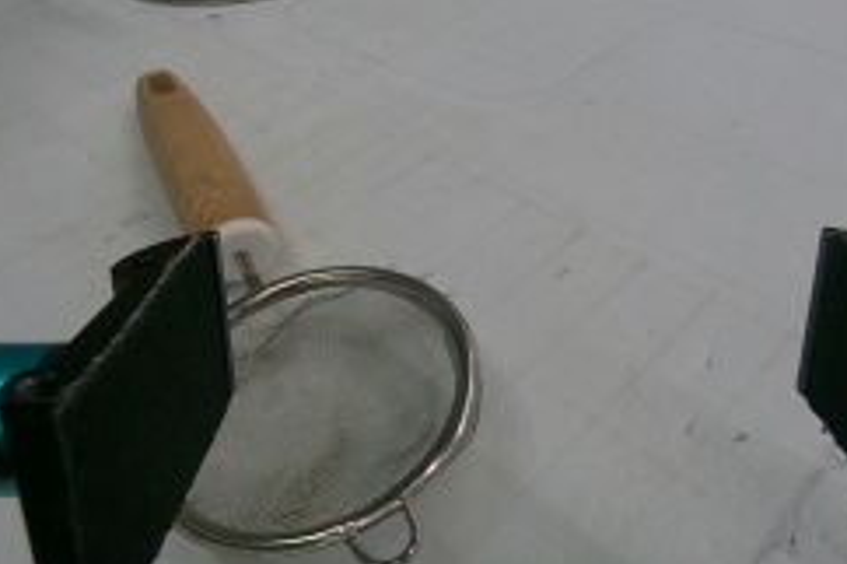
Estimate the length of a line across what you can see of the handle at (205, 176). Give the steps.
Real size: about 2.1 cm
Edge pixels: (169, 195), (237, 161)
Size in the image = sqrt((237 - 169)^2 + (195 - 161)^2) = 76 px
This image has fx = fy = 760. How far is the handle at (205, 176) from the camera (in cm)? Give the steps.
Depth = focal length * real size / size in the image = 760 * 2.1 / 76 = 21.0 cm
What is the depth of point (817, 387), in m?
0.097
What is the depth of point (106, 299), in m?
0.204
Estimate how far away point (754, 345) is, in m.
0.172
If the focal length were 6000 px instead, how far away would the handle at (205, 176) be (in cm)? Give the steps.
Depth = focal length * real size / size in the image = 6000 * 2.1 / 76 = 165.8 cm
